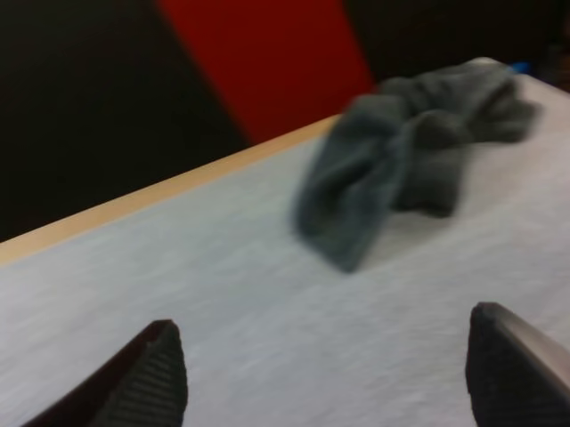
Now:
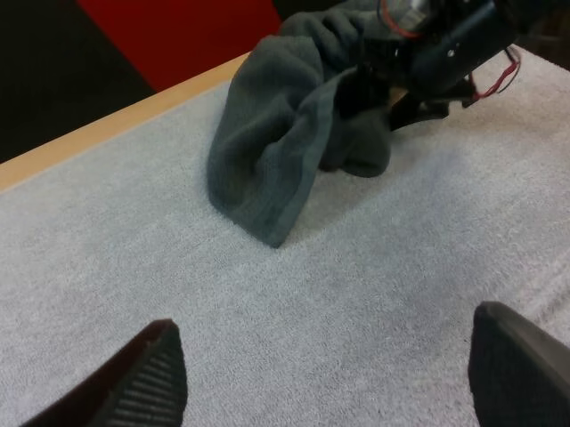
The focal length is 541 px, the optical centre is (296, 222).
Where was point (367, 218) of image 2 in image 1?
[434, 254]
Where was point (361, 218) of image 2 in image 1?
[428, 253]
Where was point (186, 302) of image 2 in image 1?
[264, 313]
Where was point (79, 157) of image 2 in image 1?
[189, 192]
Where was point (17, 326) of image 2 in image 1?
[125, 322]
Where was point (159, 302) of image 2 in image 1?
[241, 312]
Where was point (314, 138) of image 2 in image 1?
[388, 178]
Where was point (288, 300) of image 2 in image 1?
[353, 319]
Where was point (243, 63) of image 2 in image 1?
[333, 118]
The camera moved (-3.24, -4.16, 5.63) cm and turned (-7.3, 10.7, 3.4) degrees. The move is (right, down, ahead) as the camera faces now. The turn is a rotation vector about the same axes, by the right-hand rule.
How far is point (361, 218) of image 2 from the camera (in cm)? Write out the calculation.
In image 1: (428, 253)
Lens distortion: small
Corrected for the turn = (428, 253) rotated by (7.3, -10.7, -3.4) degrees = (324, 179)
Disparity in y = 179 - 218 = -39 px
Pixels from centre = 179 - 222 = -43 px
Depth = (focal length * move down - pixels from centre * move ahead) / disparity = (541 * (-4.16) - (-43) * 5.63) / (-39) = (-2250.56 - (-242.09)) / (-39) = -2008.47 / (-39) = 51.5 cm
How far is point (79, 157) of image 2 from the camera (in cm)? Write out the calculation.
In image 1: (189, 192)
Lens distortion: small
Corrected for the turn = (189, 192) rotated by (7.3, -10.7, -3.4) degrees = (72, 128)
Disparity in y = 128 - 157 = -29 px
Pixels from centre = 128 - 222 = -94 px
Depth = (focal length * move down - pixels from centre * move ahead) / disparity = (541 * (-4.16) - (-94) * 5.63) / (-29) = (-2250.56 - (-529.22)) / (-29) = -1721.34 / (-29) = 59.4 cm
